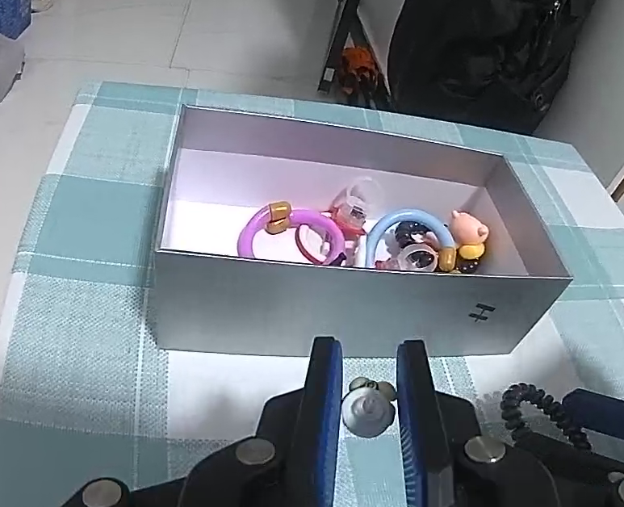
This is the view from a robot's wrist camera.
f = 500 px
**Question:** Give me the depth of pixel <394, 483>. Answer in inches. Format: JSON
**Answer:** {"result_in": 7.5}

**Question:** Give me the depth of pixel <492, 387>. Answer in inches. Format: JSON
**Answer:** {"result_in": 9.2}

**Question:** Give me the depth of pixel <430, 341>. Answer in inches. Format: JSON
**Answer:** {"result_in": 8.9}

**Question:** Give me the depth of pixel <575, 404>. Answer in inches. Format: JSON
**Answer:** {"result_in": 8.1}

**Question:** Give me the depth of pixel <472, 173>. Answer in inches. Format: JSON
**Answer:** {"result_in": 10.9}

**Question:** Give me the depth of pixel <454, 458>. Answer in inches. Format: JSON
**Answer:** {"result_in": 3.0}

